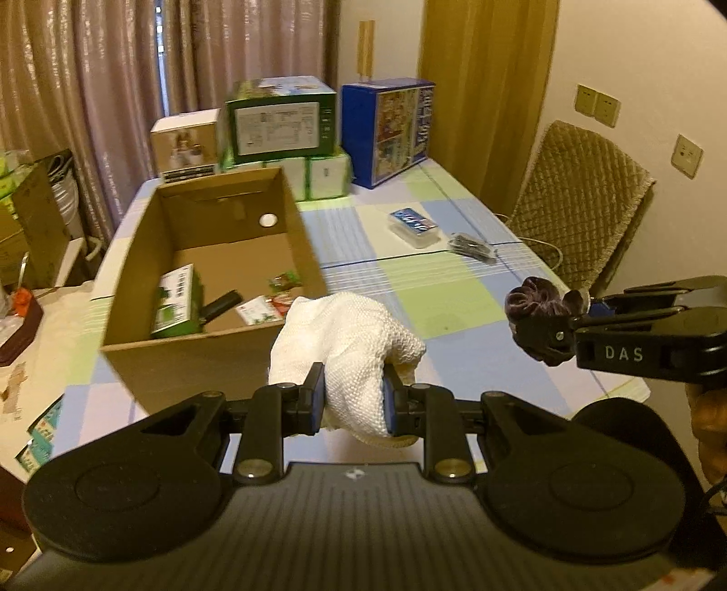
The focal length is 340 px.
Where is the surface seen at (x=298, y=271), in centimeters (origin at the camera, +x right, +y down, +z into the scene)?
(-8.3, -2.5, 49.6)

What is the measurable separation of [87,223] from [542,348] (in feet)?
6.44

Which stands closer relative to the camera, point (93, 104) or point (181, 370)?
point (181, 370)

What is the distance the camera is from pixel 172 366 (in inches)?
10.13

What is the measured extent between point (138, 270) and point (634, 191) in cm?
106.5

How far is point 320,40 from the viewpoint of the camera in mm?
1266

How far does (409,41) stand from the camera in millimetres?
758

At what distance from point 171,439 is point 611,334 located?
0.562 ft

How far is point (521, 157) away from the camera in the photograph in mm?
1060

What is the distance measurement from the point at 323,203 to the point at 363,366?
0.58m

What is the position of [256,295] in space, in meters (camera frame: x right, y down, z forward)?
(-0.140, 0.011, 0.471)

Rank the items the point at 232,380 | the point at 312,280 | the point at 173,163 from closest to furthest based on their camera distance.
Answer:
the point at 232,380, the point at 312,280, the point at 173,163

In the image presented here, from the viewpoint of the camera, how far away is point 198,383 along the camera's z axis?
0.920 feet

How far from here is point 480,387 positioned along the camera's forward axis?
0.37m

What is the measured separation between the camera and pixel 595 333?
131mm

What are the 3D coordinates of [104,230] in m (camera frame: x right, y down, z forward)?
(-1.329, -0.308, 1.430)

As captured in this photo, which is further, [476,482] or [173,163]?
[173,163]

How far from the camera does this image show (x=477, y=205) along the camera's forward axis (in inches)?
28.10

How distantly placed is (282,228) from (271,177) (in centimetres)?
10.3

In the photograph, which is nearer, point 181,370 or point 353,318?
point 353,318

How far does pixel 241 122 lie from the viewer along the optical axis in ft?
1.77

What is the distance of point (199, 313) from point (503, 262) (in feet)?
1.65

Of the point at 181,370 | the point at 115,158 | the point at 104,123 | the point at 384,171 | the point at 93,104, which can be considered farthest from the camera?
the point at 115,158
